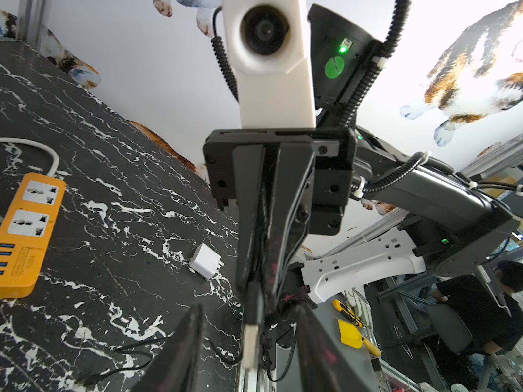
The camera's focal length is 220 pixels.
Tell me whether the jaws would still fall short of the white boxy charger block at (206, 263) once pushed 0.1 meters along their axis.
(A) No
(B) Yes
B
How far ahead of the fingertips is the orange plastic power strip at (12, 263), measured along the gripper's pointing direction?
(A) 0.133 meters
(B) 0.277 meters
A
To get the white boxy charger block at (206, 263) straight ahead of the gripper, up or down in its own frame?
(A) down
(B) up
A
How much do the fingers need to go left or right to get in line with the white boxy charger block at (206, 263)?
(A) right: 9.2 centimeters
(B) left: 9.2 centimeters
B
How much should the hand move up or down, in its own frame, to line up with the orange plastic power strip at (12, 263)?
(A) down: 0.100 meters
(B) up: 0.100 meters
A
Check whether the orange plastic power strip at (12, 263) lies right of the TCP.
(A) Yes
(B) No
B
